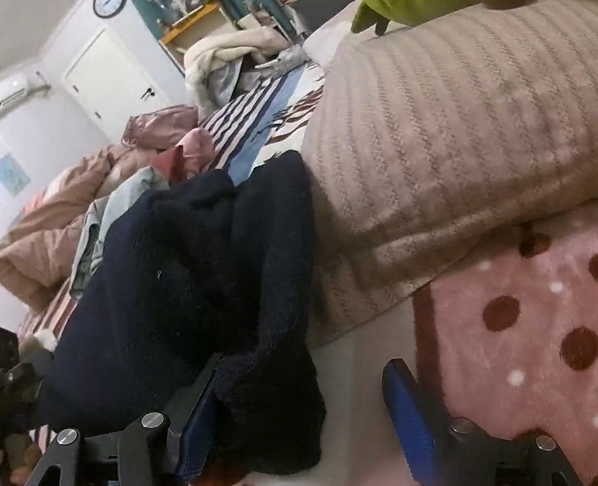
- Roughly how much farther back than the spot at 520,227 is the spot at 58,162? [cm] Answer in a sentence.
- The spot at 58,162 is 230.3 cm farther back.
- What distance is the spot at 501,162 from the camera at? [cm] Answer in a sentence.
- It's 10.7 cm away.
- Which is farther away in this picture, the spot at 164,283 or the spot at 66,110? Answer in a sentence.
- The spot at 66,110 is the more distant one.
- From the spot at 510,128, how far is the spot at 66,110? [cm] Tell me briefly.
- About 405.3 cm.
- Calculate the distance from the spot at 306,288 to the spot at 58,162. [cm] Tell me briefly.
- Best guess: 353.3 cm.
- camera to the spot at 510,128 distance pls
[cm] Tell me briefly.
- About 10.3 cm.
- please estimate depth for the spot at 306,288
[cm] Tell me briefly.
- Around 11.3 cm.
